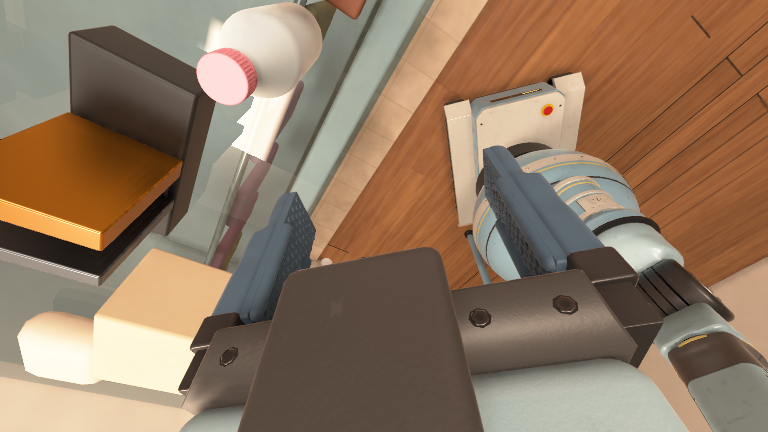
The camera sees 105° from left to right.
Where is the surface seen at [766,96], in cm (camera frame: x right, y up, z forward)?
(171.2, 53.5, 133.8)

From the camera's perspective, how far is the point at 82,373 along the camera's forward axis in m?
0.72

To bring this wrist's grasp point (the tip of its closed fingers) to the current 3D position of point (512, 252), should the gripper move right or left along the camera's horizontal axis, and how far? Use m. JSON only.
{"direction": "right", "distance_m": 0.047}

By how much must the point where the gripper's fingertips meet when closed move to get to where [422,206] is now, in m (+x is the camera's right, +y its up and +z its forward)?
(0.212, 0.041, 1.520)

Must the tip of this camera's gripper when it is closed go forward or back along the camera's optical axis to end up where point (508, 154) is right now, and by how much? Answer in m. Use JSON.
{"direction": "back", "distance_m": 0.025}

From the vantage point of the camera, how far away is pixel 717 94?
52.31 inches

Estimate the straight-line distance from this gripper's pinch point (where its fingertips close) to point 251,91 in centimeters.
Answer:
14.1

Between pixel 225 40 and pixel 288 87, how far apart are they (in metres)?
0.06

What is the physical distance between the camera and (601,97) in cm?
132.9

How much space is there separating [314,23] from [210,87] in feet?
0.66

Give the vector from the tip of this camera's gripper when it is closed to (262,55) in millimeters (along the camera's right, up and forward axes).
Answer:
(-98, 112, 74)

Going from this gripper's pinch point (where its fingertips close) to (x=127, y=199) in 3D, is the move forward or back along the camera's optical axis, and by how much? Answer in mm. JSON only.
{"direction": "forward", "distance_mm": 163}

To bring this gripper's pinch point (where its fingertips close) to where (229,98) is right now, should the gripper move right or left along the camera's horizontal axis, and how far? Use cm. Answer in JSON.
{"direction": "left", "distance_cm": 11.3}

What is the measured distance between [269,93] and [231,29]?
52mm

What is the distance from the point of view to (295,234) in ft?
0.47

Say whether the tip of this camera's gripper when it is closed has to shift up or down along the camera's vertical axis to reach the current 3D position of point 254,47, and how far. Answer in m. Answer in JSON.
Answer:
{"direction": "up", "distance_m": 0.116}

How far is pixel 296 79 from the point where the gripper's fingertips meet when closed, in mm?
187

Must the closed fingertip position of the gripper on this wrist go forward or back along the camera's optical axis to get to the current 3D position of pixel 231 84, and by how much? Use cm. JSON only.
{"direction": "forward", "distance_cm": 4.7}

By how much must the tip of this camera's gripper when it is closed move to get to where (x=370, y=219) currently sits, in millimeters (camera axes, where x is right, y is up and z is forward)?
(-82, -32, 1571)

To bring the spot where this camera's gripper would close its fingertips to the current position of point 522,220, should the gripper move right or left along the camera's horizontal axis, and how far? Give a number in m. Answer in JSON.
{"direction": "right", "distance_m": 0.042}
